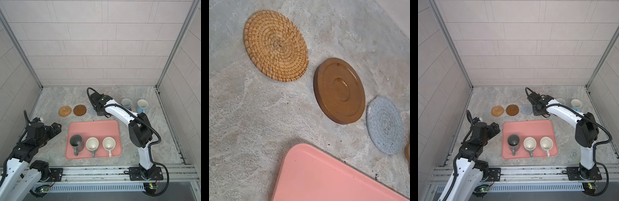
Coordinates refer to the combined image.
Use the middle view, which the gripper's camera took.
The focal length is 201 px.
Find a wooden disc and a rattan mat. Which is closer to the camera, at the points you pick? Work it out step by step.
Wooden disc: at (340, 91), depth ≈ 34.2 cm
Rattan mat: at (276, 45), depth ≈ 29.8 cm
Comparison: 29.8 < 34.2
Closer to the camera: rattan mat
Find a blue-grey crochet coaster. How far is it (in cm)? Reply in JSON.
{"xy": [384, 125], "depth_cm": 38.7}
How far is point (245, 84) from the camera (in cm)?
26.6
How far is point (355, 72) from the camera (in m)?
0.369
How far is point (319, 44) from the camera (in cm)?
35.2
